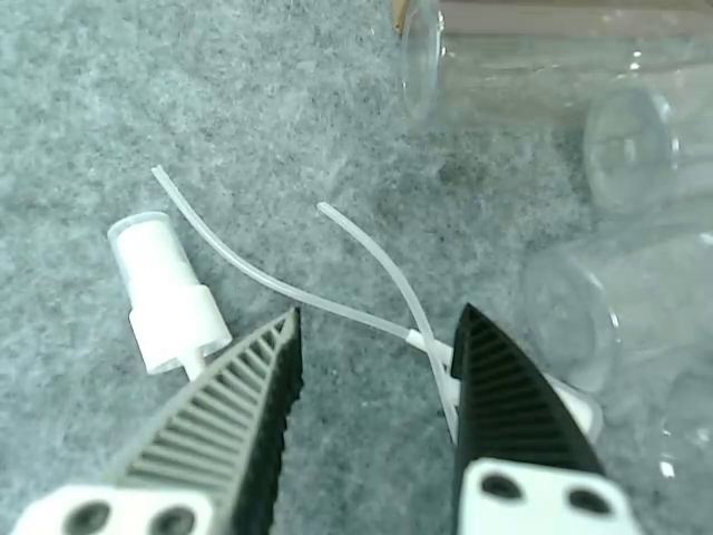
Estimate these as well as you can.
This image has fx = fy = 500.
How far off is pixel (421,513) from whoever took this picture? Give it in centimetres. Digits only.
14
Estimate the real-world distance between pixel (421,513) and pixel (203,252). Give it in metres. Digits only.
0.10
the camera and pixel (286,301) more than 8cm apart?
yes
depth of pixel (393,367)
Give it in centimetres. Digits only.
15
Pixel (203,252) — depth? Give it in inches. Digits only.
6
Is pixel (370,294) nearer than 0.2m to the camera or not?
yes
